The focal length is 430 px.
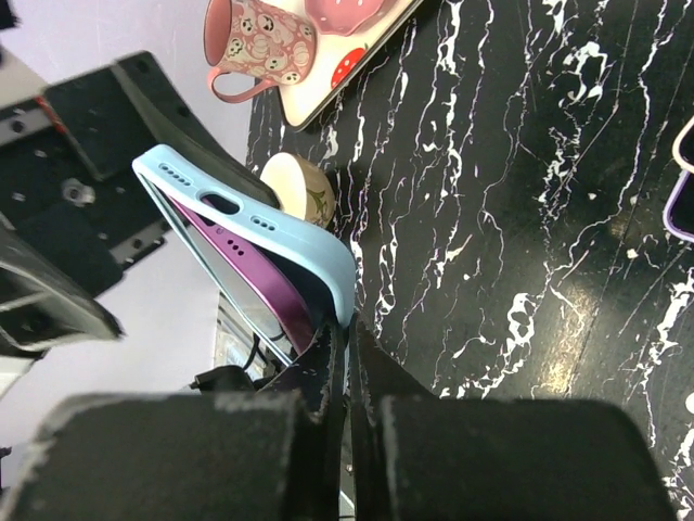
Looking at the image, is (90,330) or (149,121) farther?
(149,121)

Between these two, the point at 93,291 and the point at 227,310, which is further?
the point at 227,310

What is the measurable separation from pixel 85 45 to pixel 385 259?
0.510 m

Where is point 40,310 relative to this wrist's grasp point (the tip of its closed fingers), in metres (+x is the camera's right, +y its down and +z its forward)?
(-0.147, 0.003, 0.052)

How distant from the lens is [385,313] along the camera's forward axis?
1.568 ft

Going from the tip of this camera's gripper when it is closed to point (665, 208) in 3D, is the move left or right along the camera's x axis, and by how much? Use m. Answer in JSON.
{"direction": "right", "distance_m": 0.197}

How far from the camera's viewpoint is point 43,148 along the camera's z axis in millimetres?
223

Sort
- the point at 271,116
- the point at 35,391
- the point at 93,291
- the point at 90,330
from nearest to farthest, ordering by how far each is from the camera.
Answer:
the point at 90,330 < the point at 93,291 < the point at 271,116 < the point at 35,391

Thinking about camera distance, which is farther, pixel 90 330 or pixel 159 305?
pixel 159 305

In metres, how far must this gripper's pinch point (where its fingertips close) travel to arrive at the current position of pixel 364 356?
0.048

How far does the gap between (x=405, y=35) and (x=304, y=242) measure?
1.306 ft

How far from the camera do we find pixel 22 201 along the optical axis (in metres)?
0.217

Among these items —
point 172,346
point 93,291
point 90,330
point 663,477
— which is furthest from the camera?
point 172,346

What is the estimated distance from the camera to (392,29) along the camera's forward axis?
0.430m

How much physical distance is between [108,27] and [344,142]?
1.251 ft

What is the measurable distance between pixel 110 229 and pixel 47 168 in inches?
1.69

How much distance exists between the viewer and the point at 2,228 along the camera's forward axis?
17.6cm

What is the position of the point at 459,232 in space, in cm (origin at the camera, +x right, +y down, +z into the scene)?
(10.0, -3.0, 39.5)

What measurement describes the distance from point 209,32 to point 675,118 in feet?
1.642

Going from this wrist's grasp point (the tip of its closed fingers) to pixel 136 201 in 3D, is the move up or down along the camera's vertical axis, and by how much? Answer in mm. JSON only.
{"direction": "up", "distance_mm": 57}

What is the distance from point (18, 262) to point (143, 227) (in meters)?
0.088

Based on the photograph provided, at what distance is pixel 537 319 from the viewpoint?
1.118ft

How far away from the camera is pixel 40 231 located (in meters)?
0.212

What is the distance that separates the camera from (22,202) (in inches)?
8.55

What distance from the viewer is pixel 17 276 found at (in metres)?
0.187

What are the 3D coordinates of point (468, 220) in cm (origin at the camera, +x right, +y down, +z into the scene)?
(10.7, -4.0, 38.7)

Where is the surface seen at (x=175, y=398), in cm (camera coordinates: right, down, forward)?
(-1.4, 1.1, 3.4)
